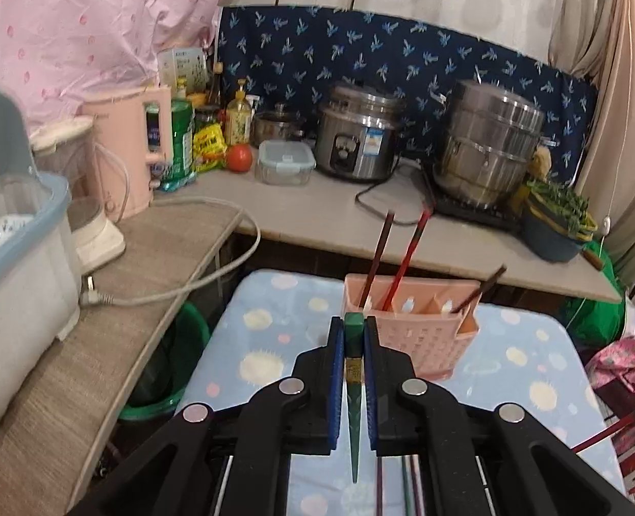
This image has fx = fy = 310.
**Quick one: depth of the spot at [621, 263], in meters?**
0.920 m.

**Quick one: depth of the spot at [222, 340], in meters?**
0.455 m.

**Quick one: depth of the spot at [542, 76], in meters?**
0.773 m.

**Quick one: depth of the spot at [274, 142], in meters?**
0.882 m.

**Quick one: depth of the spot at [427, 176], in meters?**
0.903 m.

